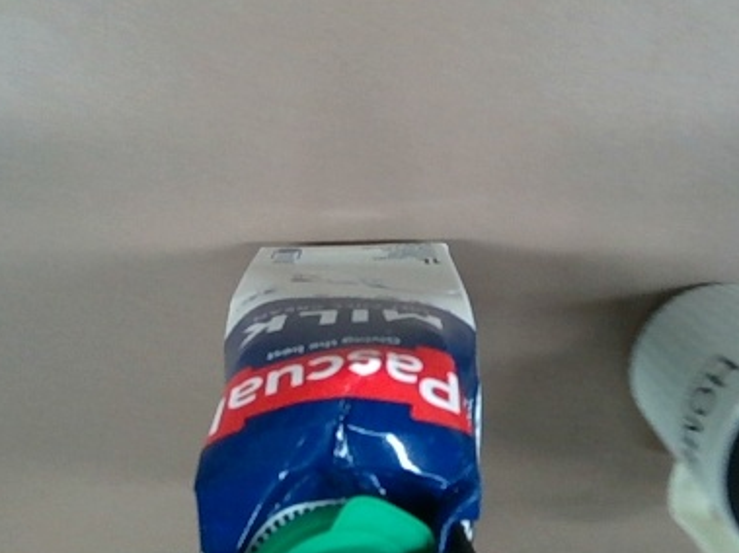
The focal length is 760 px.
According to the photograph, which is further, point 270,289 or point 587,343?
point 587,343

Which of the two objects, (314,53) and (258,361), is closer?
(258,361)

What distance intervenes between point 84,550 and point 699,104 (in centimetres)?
34.0

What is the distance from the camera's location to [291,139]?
313 millimetres

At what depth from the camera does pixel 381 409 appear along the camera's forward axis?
13.3 centimetres

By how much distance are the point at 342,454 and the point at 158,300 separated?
0.22 metres

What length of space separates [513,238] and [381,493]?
0.21m

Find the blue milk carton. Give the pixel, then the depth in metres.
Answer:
[340, 402], 0.134 metres

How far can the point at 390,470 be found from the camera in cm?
12.8

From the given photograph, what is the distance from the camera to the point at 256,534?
12.5 centimetres

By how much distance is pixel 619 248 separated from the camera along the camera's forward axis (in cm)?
32.1

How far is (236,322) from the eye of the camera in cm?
18.6

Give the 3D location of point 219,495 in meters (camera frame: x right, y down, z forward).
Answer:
(-0.025, 0.037, 0.128)

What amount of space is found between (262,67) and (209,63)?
0.069ft

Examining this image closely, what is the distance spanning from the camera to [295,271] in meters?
0.23

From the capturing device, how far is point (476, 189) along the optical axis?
31.7cm

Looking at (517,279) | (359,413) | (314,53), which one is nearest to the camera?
(359,413)

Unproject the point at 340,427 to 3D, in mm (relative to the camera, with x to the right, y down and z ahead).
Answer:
(-5, 26, 129)
